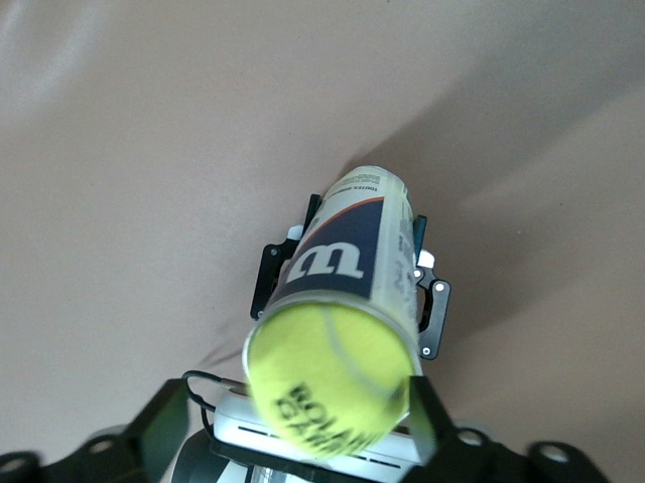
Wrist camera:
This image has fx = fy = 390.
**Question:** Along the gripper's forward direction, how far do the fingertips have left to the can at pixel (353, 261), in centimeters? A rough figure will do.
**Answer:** approx. 1 centimeter

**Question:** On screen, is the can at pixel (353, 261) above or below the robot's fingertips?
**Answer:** above

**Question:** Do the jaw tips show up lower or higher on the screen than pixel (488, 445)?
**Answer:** higher

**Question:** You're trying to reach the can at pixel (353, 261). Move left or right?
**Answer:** right

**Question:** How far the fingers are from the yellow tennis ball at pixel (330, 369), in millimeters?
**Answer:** approx. 29 millimeters

